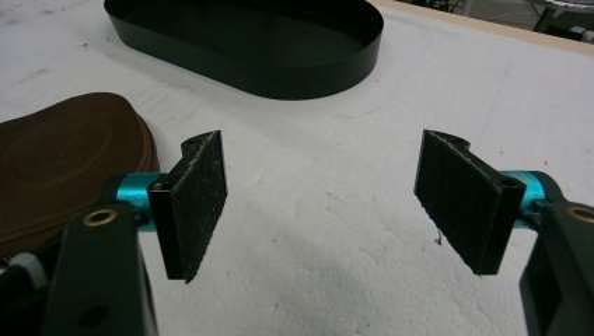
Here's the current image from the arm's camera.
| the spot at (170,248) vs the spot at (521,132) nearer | spot at (170,248) |
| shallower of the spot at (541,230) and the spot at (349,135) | spot at (541,230) |
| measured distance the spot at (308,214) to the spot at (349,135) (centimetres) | 7.1 |
